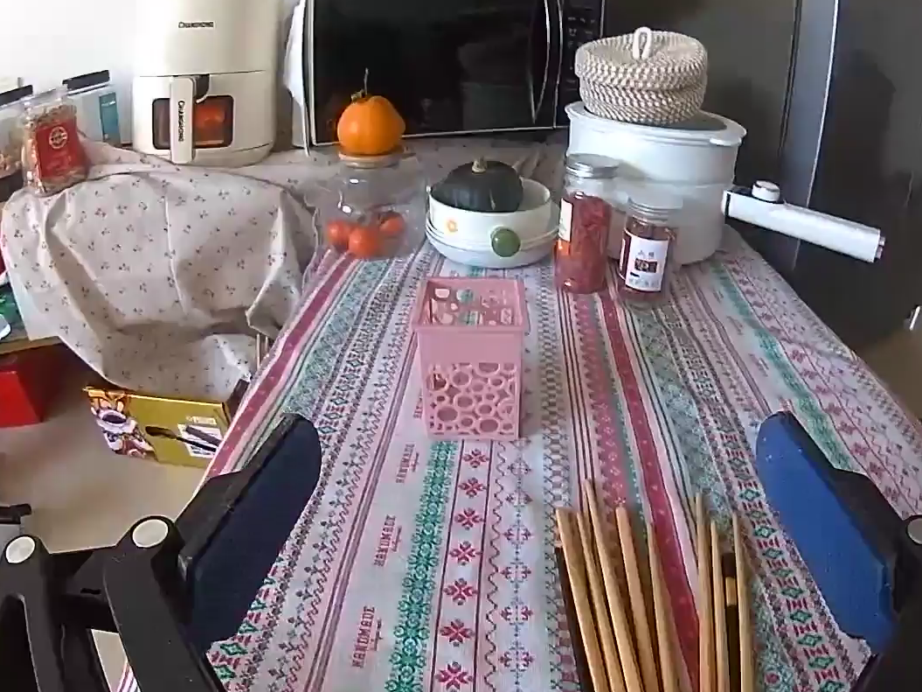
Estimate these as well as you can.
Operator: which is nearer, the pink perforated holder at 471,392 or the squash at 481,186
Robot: pink perforated holder
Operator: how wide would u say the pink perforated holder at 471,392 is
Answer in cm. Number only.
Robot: 7.0
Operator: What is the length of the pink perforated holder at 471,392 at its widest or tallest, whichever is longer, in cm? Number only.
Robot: 12.3
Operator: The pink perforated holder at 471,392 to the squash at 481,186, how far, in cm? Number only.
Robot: 33.5
